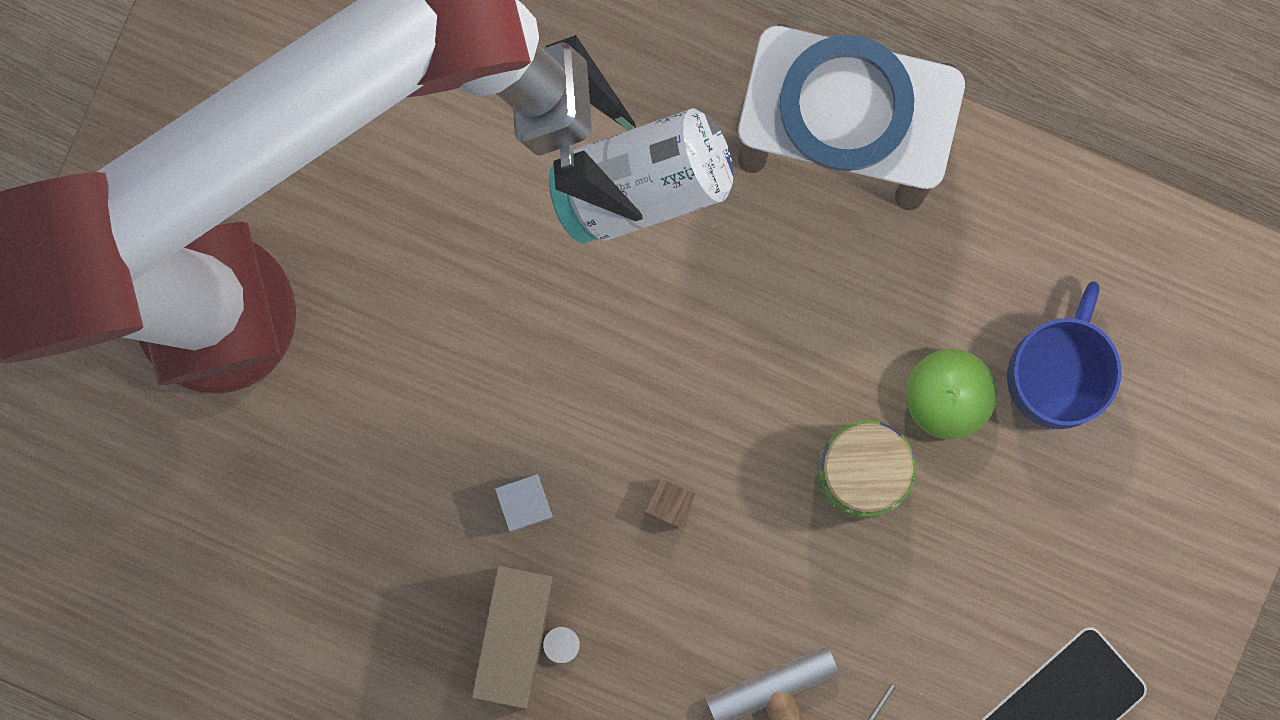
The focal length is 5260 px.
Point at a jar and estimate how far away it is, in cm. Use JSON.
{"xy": [652, 175], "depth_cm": 401.0}
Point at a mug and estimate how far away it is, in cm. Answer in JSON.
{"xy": [1065, 369], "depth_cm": 437.7}
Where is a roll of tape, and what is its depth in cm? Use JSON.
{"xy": [875, 59], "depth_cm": 416.7}
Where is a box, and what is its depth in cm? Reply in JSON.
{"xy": [513, 637], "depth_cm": 427.7}
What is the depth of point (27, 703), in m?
5.135
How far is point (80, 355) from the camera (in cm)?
438.1
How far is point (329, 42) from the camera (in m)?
3.737
